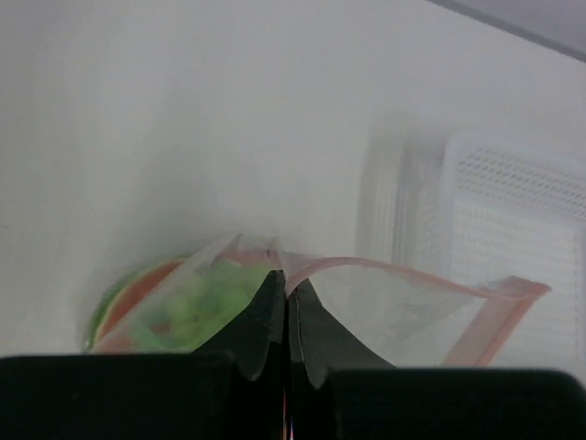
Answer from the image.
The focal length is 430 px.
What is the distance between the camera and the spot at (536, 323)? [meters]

The camera is 0.548 meters from the spot at (536, 323).

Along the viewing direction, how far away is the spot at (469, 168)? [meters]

Looks like 0.489 meters.

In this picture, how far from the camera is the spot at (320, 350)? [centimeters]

8.0 centimeters.

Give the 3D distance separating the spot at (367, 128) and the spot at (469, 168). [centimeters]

About 12.6 centimeters, straight-line.

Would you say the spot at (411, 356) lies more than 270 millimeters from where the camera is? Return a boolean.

true

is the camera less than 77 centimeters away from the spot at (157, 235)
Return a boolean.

true

